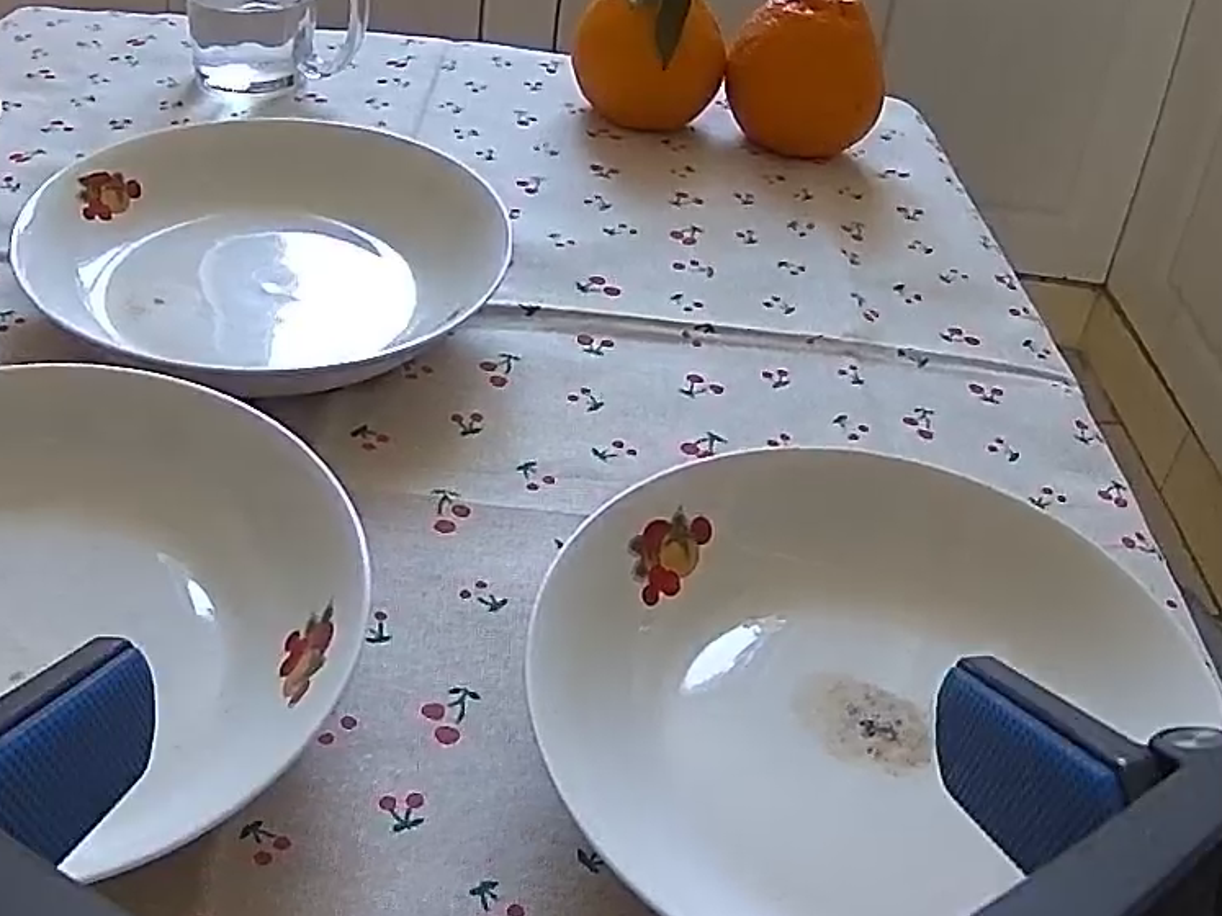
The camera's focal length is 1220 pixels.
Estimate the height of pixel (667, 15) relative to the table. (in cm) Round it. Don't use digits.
seven centimetres
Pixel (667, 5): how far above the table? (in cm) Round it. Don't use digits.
seven centimetres
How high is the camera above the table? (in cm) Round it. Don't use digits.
twenty-three centimetres
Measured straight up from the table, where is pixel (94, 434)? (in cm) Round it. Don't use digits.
two centimetres
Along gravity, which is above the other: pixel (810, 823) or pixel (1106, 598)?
pixel (1106, 598)
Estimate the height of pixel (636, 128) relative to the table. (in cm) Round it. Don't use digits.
zero centimetres
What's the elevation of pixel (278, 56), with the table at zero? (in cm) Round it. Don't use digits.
two centimetres
